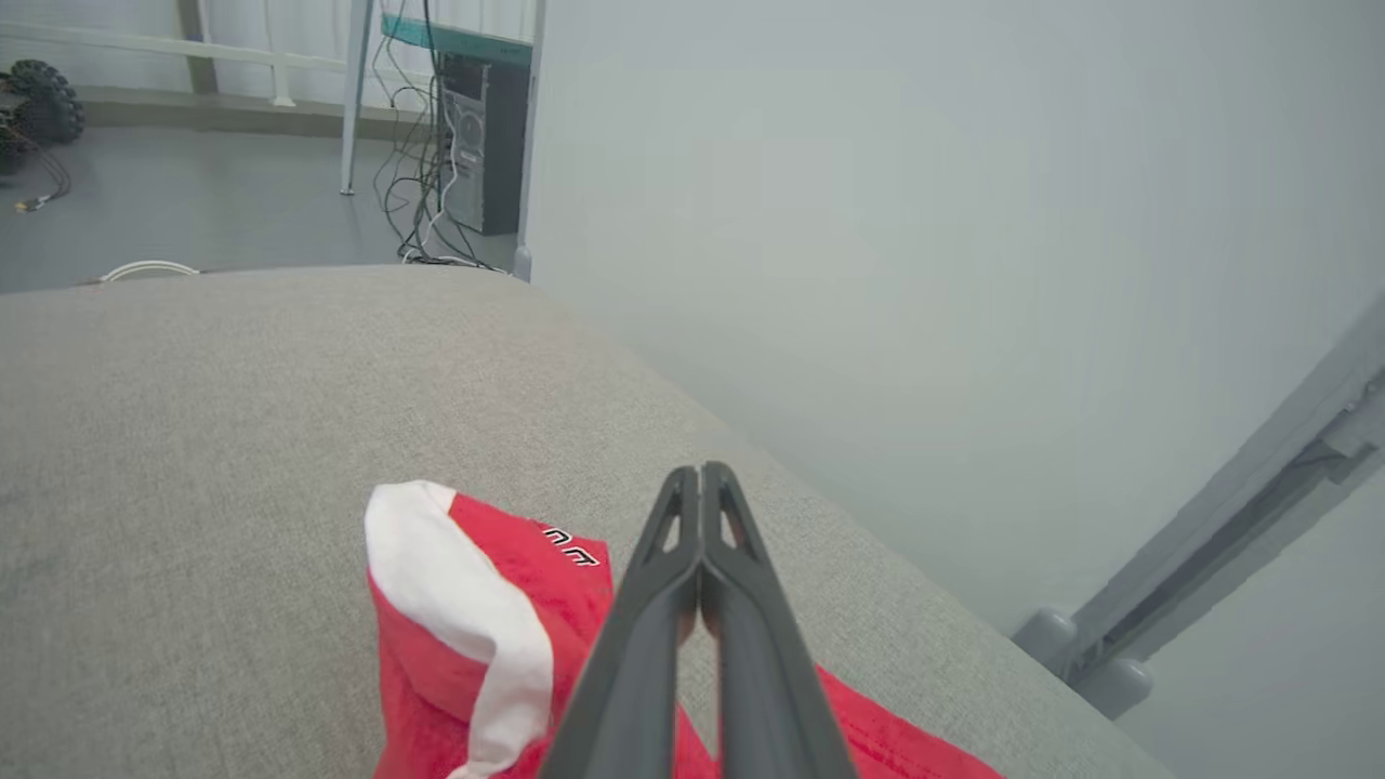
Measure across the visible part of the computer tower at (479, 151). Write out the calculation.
Real size ~ 45.5 cm
Edge pixels: (473, 229), (486, 61)
Apparent size = sqrt((486 - 473)**2 + (229 - 61)**2) = 169 px
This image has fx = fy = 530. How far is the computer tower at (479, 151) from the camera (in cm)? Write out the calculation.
Distance = focal length * real size / apparent size = 530 * 45.5 / 169 = 142.7 cm
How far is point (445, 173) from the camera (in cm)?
161.6
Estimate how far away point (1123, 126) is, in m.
0.398
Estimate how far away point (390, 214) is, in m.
1.642
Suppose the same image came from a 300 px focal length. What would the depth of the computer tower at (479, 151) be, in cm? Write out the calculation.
Distance = focal length * real size / apparent size = 300 * 45.5 / 169 = 80.8 cm
